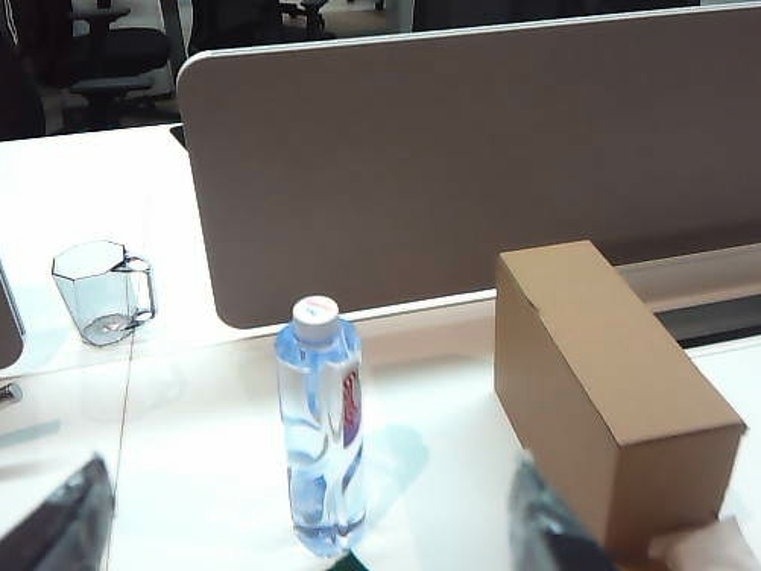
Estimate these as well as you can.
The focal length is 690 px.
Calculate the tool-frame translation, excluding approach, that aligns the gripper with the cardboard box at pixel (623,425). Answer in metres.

0.171 m to the right; 0.268 m down.

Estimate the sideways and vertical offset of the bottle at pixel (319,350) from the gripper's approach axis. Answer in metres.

0.032 m to the left; 0.238 m down.

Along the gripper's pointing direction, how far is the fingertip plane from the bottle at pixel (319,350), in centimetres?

30.6 cm.

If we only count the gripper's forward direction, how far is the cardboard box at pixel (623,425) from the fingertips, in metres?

0.268 m.

